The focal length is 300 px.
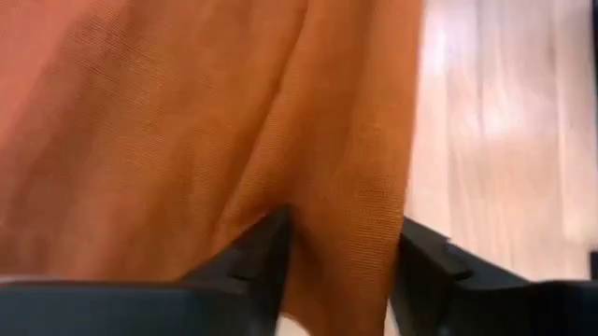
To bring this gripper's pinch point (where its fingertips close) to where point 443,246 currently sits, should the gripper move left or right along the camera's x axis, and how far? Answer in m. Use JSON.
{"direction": "right", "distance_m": 0.024}

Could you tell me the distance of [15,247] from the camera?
0.262 ft

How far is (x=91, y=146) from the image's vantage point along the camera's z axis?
0.289 ft

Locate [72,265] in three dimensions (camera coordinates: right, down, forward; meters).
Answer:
(-0.065, 0.027, 0.085)

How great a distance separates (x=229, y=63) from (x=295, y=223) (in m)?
0.06

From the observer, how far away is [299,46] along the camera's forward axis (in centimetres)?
11.4

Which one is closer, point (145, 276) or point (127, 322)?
point (127, 322)

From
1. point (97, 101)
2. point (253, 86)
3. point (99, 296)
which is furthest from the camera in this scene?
point (253, 86)

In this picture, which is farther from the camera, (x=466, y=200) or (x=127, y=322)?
(x=466, y=200)

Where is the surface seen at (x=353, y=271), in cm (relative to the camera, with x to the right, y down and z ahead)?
(1.5, 2.9, 8.7)

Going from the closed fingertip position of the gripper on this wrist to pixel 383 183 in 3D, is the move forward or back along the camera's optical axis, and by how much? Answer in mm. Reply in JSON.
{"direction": "back", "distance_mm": 20}

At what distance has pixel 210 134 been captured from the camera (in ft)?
0.34

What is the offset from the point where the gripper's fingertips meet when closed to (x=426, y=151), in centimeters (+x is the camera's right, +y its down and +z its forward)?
(4.9, -2.8, 3.2)

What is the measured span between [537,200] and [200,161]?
18.8cm

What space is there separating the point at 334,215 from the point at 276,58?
6.2 cm

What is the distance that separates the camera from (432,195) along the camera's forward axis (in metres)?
0.14

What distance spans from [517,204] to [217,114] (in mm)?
167

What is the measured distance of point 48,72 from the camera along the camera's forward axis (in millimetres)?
83

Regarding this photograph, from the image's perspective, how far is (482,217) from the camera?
0.511ft

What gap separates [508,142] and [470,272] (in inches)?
5.44

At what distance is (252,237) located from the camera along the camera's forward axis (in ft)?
0.26

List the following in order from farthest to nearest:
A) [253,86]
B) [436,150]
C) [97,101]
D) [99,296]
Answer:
[436,150] → [253,86] → [97,101] → [99,296]

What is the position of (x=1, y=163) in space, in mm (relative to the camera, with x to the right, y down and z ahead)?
(-79, -2, 78)

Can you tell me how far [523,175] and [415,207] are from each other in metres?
0.08

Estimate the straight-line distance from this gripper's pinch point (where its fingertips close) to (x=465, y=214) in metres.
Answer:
0.08

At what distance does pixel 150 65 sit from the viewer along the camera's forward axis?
9.6 cm
